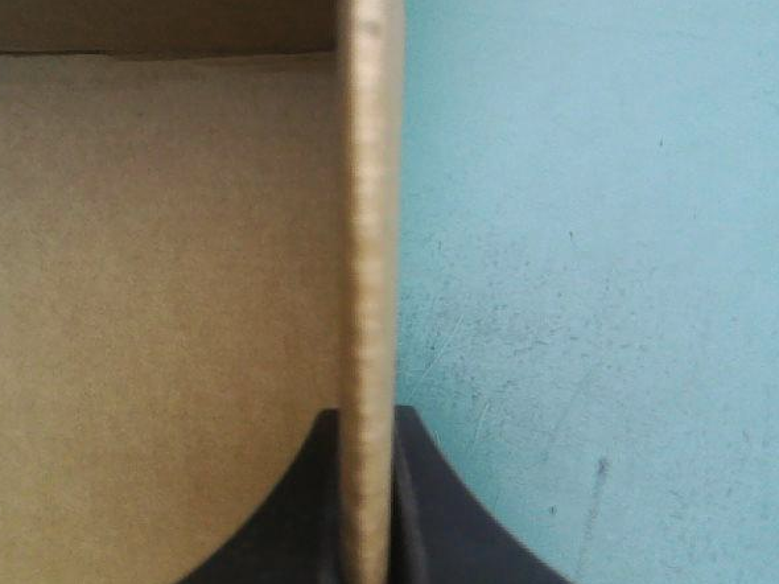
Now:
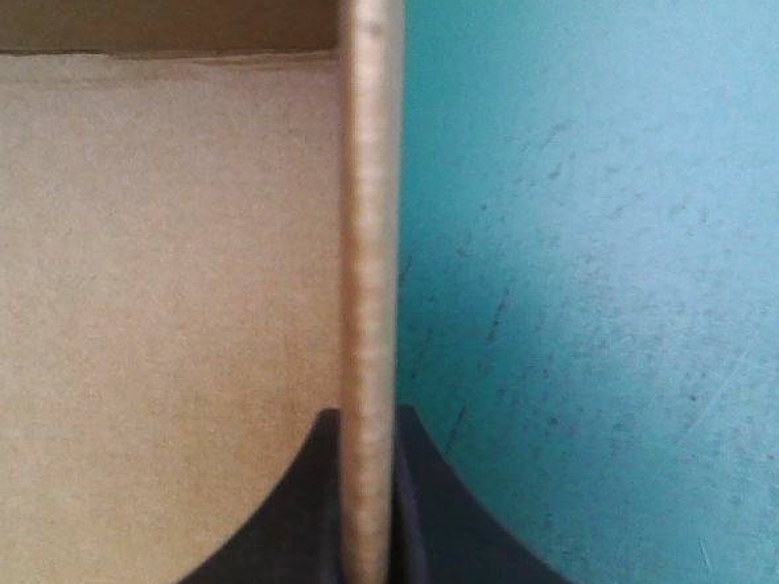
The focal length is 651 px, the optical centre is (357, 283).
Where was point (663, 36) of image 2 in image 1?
[418, 142]
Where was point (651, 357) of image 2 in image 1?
[410, 326]
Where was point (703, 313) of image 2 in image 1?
[438, 299]
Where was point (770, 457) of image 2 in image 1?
[472, 378]
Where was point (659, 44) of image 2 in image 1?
[415, 147]
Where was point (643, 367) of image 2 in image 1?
[406, 332]
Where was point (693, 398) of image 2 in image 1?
[433, 348]
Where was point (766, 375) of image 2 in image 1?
[470, 332]
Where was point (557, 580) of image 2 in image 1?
on the gripper
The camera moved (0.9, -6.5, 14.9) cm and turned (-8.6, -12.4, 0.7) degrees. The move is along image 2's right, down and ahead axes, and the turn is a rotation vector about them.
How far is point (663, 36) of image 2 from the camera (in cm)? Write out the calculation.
Same point in image 1: (418, 142)
Lens distortion: small
Corrected for the turn = (418, 142) rotated by (8.6, 12.4, -0.7) degrees = (570, 24)
Parallax in x = 570 - 663 = -93 px
Pixels from centre = 570 - 357 = 213 px
Depth = (focal length * move right - pixels from centre * move ahead) / parallax = (651 * 0.9 - 213 * 14.9) / (-93) = (585.9 - 3173.7) / (-93) = -2587.8 / (-93) = 27.8 cm
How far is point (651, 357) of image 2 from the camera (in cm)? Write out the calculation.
Same point in image 1: (410, 326)
Lens distortion: small
Corrected for the turn = (410, 326) rotated by (8.6, 12.4, -0.7) degrees = (557, 226)
Parallax in y = 226 - 357 = -131 px
Pixels from centre = 226 - 283 = -57 px
Depth = (focal length * move down - pixels from centre * move ahead) / parallax = (651 * (-6.5) - (-57) * 14.9) / (-131) = (-4231.5 - (-849.3)) / (-131) = -3382.2 / (-131) = 25.8 cm
